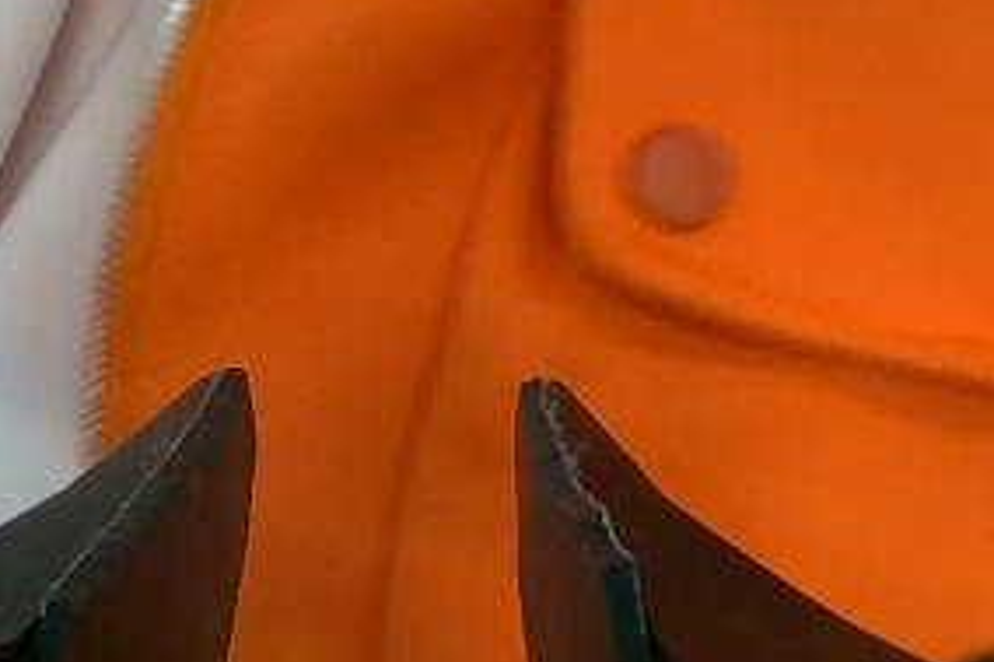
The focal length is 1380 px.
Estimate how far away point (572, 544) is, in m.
0.10
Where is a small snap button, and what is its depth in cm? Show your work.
Pixel: (684, 169)
Edge pixels: (628, 178), (733, 178)
Apparent size = 733 - 628 = 105 px
Physical size ≈ 1.6 cm
Distance = focal length * physical size / apparent size = 1380 * 1.6 / 105 = 21.0 cm
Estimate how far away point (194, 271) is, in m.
0.22
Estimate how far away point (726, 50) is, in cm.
20.9
